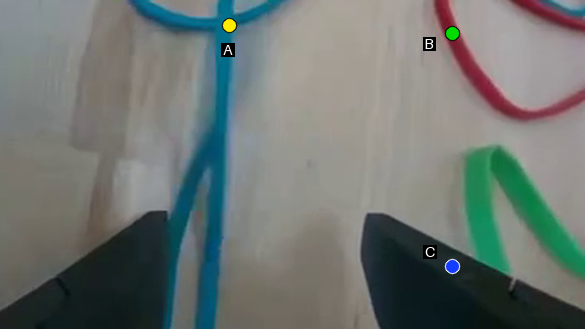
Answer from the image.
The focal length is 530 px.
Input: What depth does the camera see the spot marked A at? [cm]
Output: 12.6
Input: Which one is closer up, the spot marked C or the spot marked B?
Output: spot marked C
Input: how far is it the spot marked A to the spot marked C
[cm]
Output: 7.6
